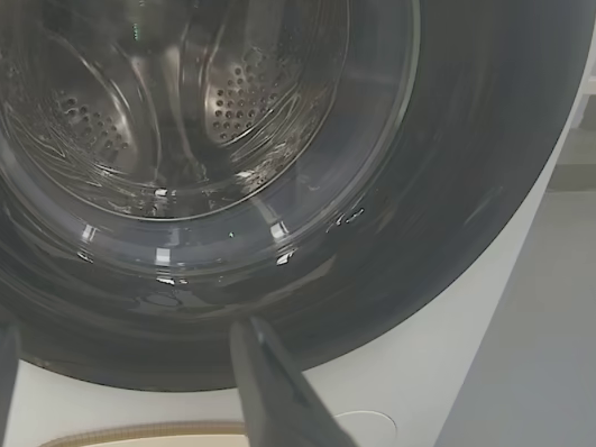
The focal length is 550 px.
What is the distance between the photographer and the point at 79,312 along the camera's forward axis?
0.393 metres

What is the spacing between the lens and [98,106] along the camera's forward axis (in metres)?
0.405

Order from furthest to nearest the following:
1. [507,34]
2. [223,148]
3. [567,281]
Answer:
[567,281]
[223,148]
[507,34]

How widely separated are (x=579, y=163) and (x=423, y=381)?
103.2 cm

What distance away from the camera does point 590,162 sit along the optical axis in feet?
4.771

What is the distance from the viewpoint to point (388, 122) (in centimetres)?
41.9

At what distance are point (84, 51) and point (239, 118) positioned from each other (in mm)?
131

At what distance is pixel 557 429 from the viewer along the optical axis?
79.0 cm

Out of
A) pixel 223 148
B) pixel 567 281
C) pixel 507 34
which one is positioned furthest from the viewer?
pixel 567 281

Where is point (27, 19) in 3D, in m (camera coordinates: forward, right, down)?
(0.338, -0.174, -0.136)

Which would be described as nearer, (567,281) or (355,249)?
(355,249)

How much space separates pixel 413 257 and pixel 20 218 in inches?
11.23

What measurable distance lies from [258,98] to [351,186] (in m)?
0.097

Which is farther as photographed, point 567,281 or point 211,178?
point 567,281

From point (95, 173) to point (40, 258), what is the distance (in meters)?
0.085

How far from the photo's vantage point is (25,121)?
14.33 inches

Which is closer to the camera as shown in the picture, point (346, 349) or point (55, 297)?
point (55, 297)

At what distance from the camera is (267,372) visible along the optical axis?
9.7 cm

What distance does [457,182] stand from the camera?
16.58 inches

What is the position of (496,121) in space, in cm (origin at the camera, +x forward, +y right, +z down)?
(40.4, 12.2, -6.5)

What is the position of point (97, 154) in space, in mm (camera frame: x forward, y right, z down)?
(418, -154, -55)

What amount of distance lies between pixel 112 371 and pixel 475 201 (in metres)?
0.292

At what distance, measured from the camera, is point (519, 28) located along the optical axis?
0.372 meters
